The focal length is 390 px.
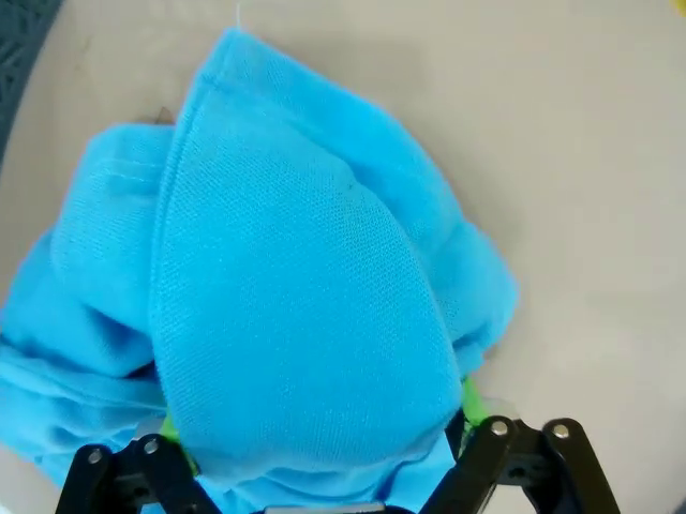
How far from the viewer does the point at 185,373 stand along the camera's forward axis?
86 millimetres

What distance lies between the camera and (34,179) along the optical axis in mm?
141

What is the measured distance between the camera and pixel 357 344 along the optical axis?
0.092 meters

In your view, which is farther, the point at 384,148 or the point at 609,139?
the point at 609,139

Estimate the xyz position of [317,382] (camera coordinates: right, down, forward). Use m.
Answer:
(-0.006, 0.028, 0.091)

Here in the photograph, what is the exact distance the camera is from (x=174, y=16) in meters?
0.124

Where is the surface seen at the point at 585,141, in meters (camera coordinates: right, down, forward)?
(0.102, -0.052, 0.135)

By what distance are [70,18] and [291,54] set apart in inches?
4.47

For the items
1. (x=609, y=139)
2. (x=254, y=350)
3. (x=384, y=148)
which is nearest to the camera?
(x=254, y=350)

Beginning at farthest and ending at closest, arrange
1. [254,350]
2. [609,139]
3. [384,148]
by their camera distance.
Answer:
[609,139], [384,148], [254,350]

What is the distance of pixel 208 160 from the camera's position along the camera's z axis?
0.294 ft

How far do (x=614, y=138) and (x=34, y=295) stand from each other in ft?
0.747

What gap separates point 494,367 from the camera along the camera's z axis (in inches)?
6.40

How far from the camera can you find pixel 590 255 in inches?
5.83

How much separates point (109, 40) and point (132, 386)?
0.460ft

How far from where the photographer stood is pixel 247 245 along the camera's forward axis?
0.089 meters

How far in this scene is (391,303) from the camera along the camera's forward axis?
0.303 feet

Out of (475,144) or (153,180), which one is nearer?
(153,180)

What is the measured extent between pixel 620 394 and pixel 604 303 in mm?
64

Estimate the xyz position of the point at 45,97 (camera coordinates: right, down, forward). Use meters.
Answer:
(-0.139, -0.078, 0.131)

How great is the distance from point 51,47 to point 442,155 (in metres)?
0.185

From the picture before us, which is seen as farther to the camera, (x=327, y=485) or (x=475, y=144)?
(x=475, y=144)

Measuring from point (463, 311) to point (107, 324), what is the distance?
107mm
